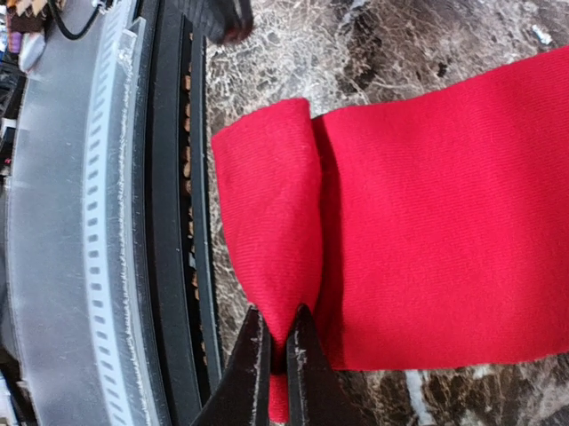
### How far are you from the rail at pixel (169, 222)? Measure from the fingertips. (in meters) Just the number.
0.083

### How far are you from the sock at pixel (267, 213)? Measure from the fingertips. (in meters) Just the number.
0.030

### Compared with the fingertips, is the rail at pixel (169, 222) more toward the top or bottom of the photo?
top

